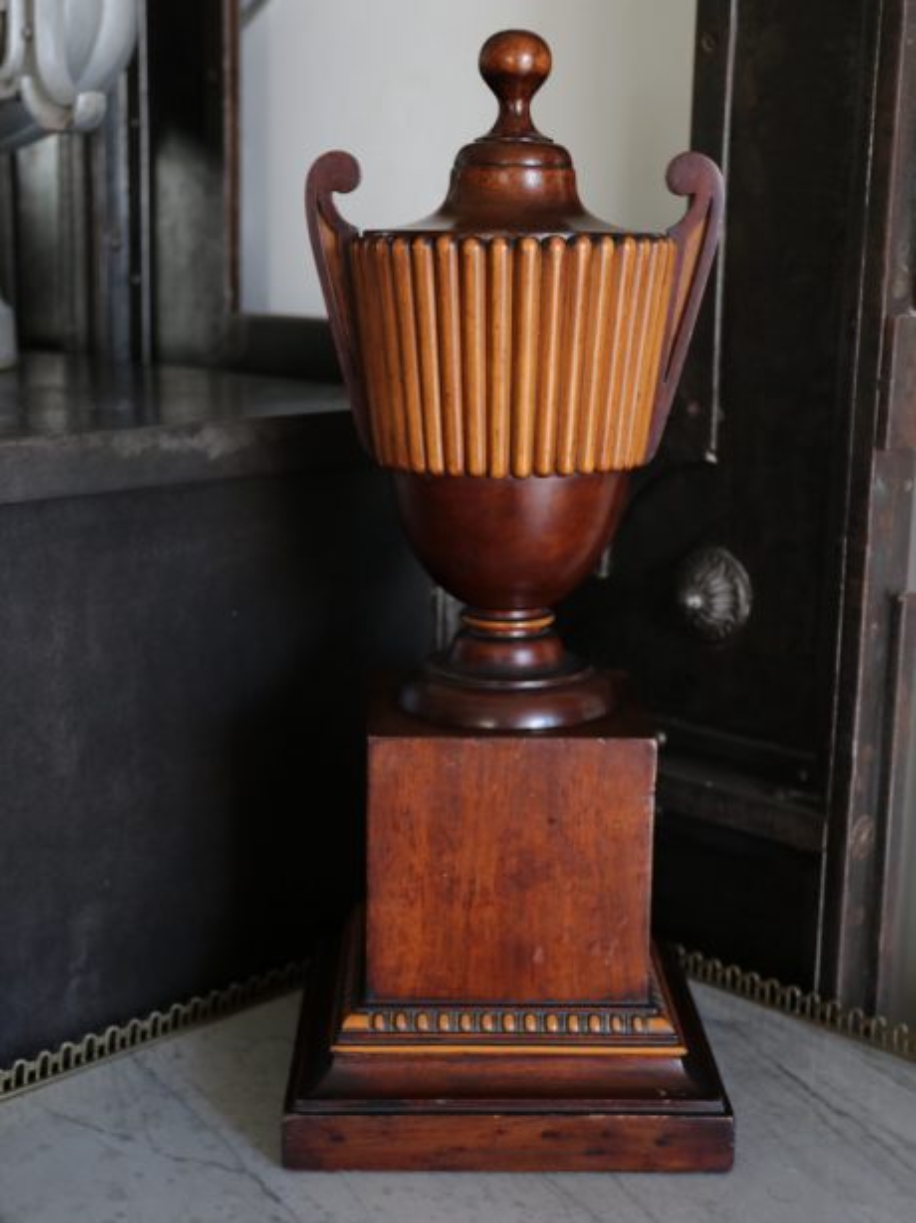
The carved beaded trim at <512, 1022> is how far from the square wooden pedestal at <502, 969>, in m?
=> Best guess: 0.024 meters.
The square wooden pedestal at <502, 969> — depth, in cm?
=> Maybe 116.6 centimeters.
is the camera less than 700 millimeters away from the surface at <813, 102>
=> no
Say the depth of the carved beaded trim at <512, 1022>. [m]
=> About 1.162 meters.
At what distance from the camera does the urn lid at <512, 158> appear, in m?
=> It's 1.123 meters away.
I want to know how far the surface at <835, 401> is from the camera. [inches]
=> Depth: 49.5 inches.
